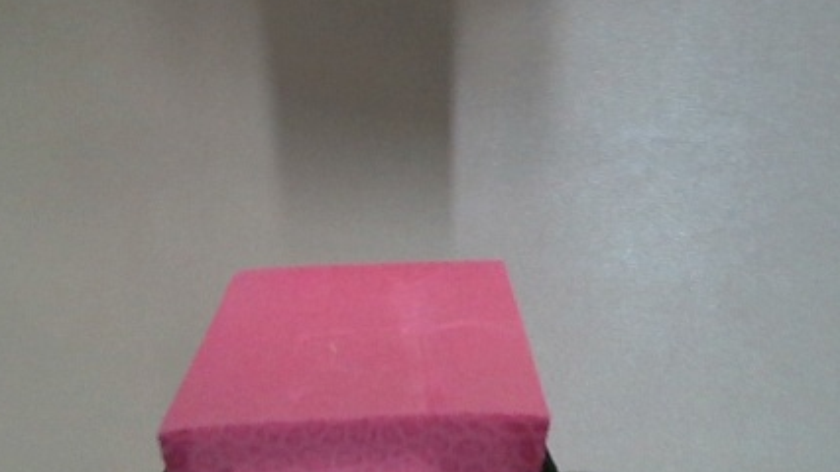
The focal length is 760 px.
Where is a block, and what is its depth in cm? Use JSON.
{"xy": [357, 423], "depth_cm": 11.2}
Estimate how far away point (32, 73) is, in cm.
28.7
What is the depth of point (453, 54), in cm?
26.3
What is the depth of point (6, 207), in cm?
30.5
